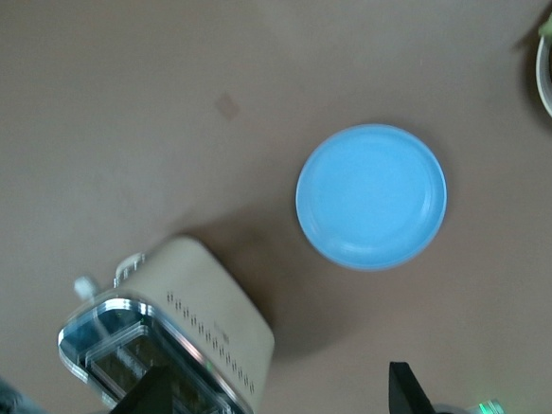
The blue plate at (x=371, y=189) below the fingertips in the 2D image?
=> no
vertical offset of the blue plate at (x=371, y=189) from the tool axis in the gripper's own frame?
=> up 9.0 centimeters
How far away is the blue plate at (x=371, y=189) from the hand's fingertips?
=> 36.9 centimeters
